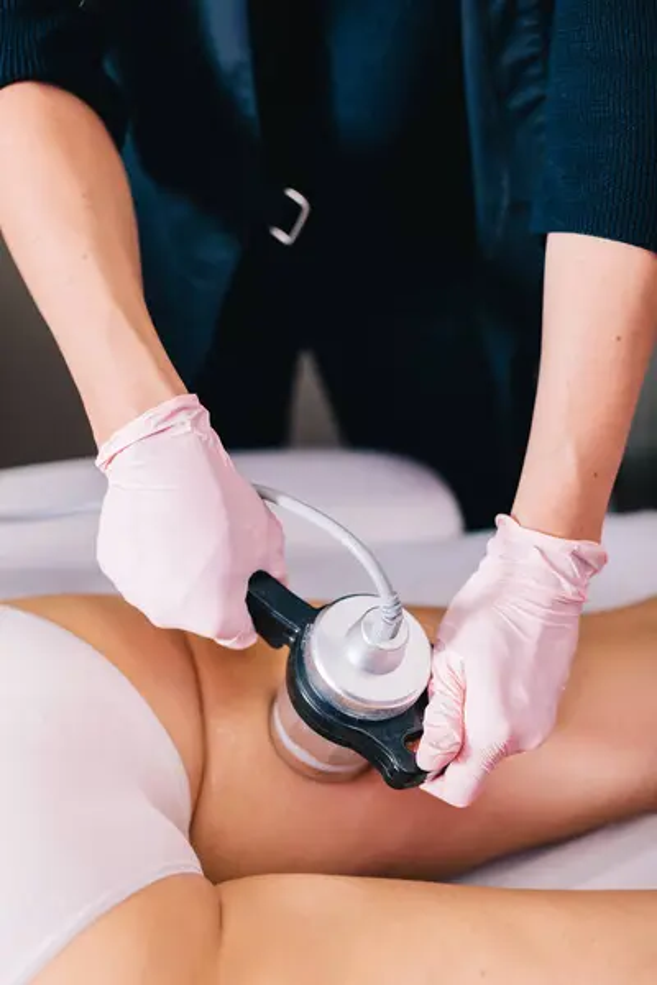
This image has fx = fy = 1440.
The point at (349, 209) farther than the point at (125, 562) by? Approximately 16.6 centimeters.
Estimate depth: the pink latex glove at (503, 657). Its depth is about 73.3 centimeters.
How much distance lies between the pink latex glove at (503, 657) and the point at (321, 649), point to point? Around 10.4 centimeters, point to point.
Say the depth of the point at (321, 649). Depth: 68.7 centimeters.
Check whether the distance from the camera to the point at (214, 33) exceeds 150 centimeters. nope
